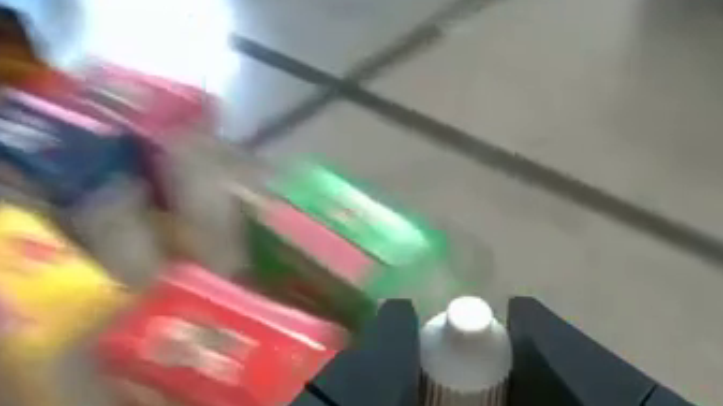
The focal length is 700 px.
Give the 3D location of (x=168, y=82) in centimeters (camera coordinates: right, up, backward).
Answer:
(-9.4, 5.8, -35.0)

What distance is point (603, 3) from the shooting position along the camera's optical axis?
99.48 inches

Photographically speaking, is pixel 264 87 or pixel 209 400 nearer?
pixel 209 400

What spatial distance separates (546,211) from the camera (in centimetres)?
170.6

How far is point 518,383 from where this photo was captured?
9.0 cm

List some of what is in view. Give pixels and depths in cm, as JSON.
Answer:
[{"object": "white-capped bottle", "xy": [466, 381], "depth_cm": 9.3}]

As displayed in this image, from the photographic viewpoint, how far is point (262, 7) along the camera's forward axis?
2.65m

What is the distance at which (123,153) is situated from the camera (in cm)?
32.1

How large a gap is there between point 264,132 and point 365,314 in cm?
182.3

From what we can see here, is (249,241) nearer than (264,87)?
Yes

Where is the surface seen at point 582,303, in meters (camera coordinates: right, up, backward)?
(0.476, -0.217, -1.474)

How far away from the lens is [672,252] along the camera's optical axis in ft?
5.17

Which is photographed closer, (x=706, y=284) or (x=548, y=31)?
(x=706, y=284)

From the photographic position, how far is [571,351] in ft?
0.27

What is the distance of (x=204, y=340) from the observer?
223 millimetres

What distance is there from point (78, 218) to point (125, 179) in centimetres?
2.7

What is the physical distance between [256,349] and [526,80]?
6.787 feet

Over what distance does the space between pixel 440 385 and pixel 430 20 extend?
250.6 cm
